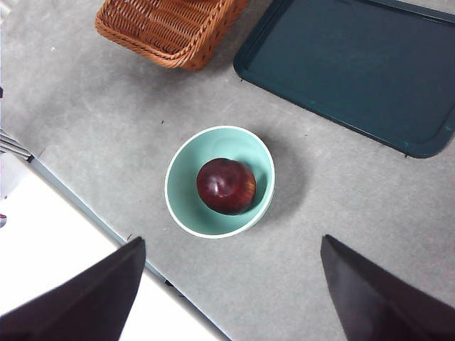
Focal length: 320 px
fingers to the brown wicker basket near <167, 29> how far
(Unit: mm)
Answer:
441 millimetres
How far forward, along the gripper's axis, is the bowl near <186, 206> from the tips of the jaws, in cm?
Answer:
20.7 centimetres
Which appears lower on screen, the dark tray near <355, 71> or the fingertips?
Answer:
the fingertips
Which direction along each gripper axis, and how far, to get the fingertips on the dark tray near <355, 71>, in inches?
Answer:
right 5.5 inches, up 1.7 inches, forward 11.0 inches
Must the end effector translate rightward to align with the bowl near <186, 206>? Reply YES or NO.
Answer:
NO
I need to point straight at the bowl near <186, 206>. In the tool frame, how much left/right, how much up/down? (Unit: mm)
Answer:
left 51 millimetres, down 92 millimetres
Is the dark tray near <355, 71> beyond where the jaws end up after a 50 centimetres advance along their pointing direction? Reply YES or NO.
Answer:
NO
